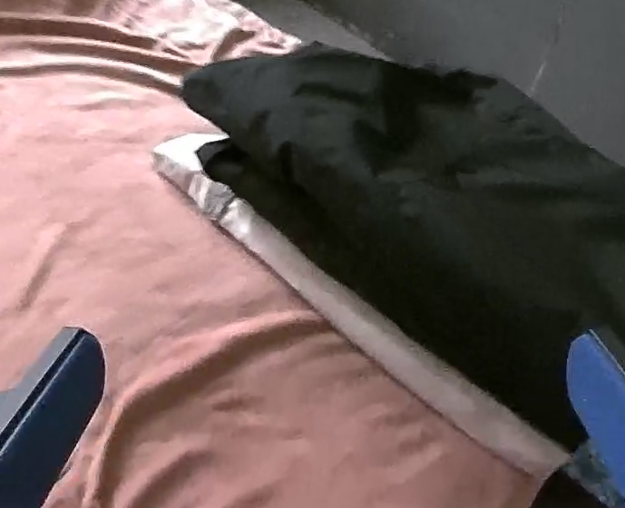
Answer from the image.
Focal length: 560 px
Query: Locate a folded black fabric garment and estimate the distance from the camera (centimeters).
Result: (454,174), 39.2 centimetres
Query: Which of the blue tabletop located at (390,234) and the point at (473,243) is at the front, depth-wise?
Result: Not in the image
